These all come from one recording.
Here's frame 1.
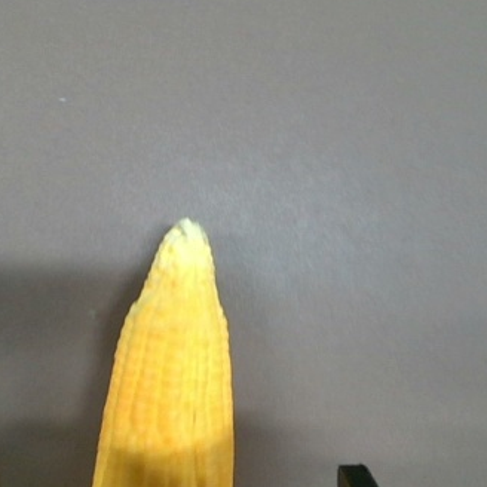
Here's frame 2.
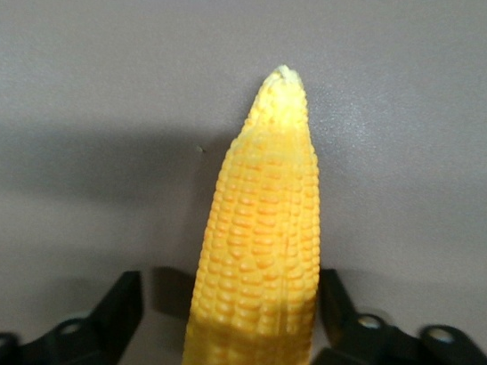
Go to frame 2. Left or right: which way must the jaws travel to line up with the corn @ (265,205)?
right
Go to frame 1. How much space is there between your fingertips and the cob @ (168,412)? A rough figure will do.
0.02 metres
